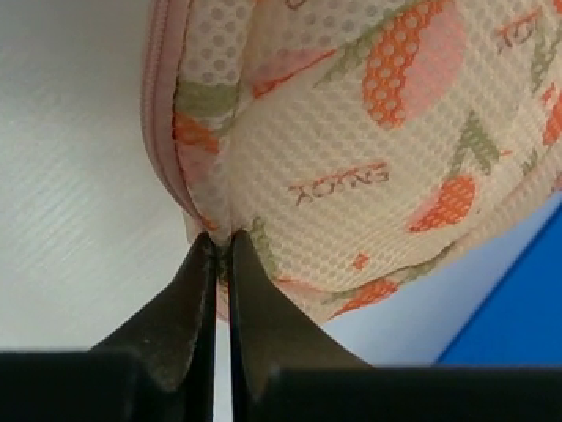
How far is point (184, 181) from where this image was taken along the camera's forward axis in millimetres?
127

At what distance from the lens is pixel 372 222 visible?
0.157 meters

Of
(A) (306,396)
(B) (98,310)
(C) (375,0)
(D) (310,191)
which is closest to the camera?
(A) (306,396)

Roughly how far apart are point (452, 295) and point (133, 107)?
244mm

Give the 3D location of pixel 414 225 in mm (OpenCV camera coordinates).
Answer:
(35, 4, 166)

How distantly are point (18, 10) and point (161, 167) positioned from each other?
0.048m

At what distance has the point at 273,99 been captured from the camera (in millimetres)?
123

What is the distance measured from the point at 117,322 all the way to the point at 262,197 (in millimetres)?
105

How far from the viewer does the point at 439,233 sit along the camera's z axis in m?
0.175

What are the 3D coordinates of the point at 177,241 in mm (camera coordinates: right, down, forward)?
(-35, 10, 204)

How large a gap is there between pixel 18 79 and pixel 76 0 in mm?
23

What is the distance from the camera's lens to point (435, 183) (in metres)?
0.155

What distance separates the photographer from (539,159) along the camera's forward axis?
0.591 feet

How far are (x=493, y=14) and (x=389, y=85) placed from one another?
26mm

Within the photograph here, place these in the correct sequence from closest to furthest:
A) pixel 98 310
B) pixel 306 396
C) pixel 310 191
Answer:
pixel 306 396 → pixel 310 191 → pixel 98 310

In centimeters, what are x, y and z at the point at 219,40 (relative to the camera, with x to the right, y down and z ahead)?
(-1.1, -3.1, 11.1)

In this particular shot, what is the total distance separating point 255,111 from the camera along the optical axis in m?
0.124

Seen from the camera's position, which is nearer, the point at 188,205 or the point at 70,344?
the point at 188,205

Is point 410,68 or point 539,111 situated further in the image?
point 539,111

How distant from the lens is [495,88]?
0.143 metres

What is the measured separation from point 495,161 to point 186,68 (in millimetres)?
88

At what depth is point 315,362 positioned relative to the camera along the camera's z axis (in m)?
0.078

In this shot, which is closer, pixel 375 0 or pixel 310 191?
pixel 375 0
